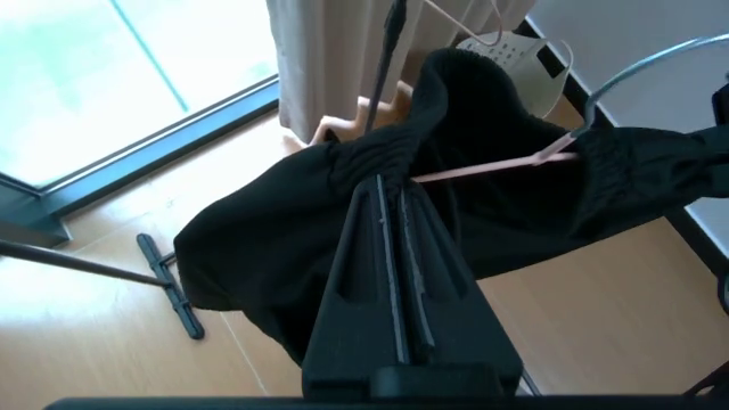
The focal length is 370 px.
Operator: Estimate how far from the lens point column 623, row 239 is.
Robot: 1439 millimetres
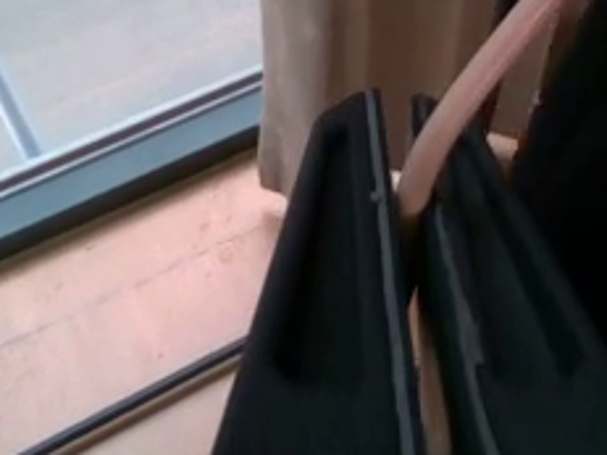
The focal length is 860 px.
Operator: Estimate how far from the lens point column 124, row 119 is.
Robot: 1456 millimetres
